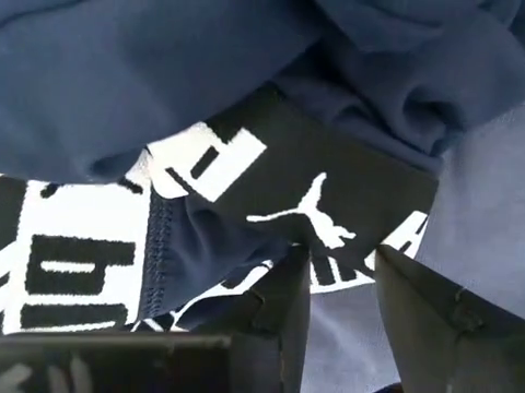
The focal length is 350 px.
What left-right shift would put the TCP in line with the plain navy cloth at (90, 76)?
Answer: left 2.3 inches
Operator here: in the gripper camera, should I jog up or down to aim at the plain navy cloth at (90, 76)?
Answer: up
